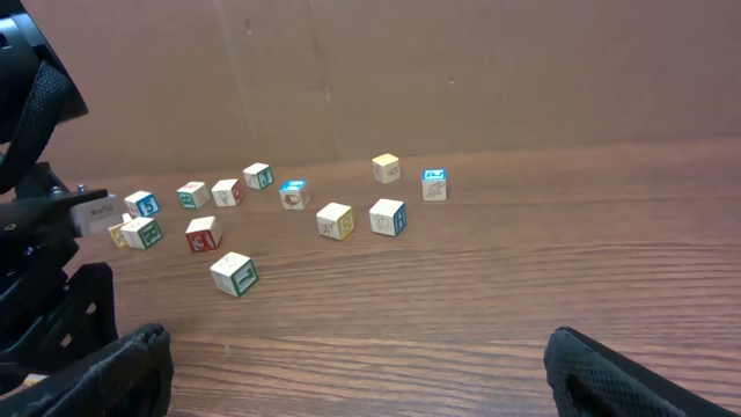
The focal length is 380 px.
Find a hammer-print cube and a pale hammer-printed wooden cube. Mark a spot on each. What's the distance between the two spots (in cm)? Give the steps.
Hammer-print cube: pixel (227, 189), depth ≈ 53.8 cm
Pale hammer-printed wooden cube: pixel (233, 270), depth ≈ 36.6 cm
Difference across the image ≈ 11.1 cm
Depth difference = 53.8 − 36.6 = 17.2 cm
Total distance = √(difference across the image² + depth difference²) = √(11.1² + 17.2²) = 20.5 cm
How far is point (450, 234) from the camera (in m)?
0.418
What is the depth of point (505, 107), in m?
0.563
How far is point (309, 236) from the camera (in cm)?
45.2
